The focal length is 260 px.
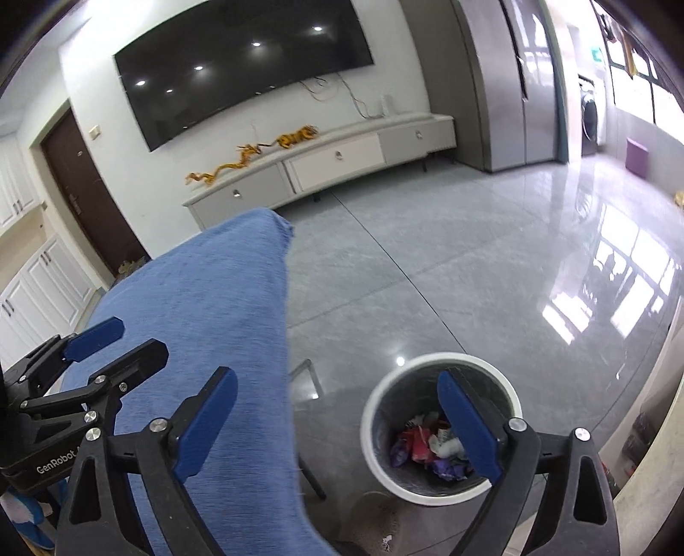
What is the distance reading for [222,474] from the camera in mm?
166

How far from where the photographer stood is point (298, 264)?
1207mm

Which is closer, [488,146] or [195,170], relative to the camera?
[488,146]

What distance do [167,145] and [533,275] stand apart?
210.0cm

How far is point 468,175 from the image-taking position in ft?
4.723

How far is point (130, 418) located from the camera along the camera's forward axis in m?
0.228

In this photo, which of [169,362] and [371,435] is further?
[371,435]

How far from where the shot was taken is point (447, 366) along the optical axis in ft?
1.350

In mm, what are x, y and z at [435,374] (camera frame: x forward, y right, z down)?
(433, 174, 137)

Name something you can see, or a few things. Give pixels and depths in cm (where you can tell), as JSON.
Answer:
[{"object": "white-rimmed trash bin", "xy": [440, 421]}, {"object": "shiny tiled floor", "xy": [470, 265], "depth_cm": 90.4}, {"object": "blue-covered table", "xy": [205, 299], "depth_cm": 34.5}]

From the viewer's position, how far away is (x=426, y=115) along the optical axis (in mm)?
1417

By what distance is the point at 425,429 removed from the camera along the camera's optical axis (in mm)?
452

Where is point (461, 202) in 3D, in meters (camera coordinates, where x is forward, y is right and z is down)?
(1.227, 0.661, -0.507)

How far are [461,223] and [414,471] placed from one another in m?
1.062

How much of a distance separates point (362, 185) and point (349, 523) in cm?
176.8

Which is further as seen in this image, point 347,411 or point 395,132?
point 395,132

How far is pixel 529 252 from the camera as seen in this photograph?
862 mm

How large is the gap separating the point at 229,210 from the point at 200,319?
1.305 m
